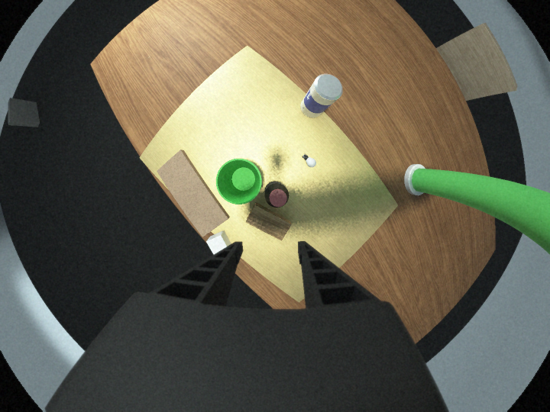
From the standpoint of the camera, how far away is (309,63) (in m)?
0.384

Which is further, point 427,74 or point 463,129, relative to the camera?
point 463,129

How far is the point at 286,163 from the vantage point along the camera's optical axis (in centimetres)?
42.9

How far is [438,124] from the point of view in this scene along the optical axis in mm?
430

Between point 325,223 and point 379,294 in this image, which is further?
point 379,294

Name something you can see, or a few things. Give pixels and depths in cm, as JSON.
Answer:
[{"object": "cube", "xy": [218, 242], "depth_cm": 41.3}, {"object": "bulb", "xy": [309, 161], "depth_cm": 41.3}, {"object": "box", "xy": [192, 193], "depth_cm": 40.7}, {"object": "cup", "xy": [238, 181], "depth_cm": 42.6}, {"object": "bottle", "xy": [276, 194], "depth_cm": 33.0}, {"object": "block", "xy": [268, 221], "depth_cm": 41.7}]

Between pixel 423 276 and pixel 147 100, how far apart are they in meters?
1.045

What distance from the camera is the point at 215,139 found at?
1.338 ft

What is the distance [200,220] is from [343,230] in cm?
35.0

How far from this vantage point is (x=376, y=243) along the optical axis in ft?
1.593

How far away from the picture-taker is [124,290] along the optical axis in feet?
4.237

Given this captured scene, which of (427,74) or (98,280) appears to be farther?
(98,280)

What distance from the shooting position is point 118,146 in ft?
3.508

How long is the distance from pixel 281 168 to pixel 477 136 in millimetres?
850

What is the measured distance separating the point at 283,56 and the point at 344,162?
307mm

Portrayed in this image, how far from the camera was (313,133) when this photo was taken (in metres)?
0.419

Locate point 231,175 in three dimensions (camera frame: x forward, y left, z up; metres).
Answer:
(0.412, 0.096, 0.066)

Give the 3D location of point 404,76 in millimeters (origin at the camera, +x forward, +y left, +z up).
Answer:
(397, -391, 391)
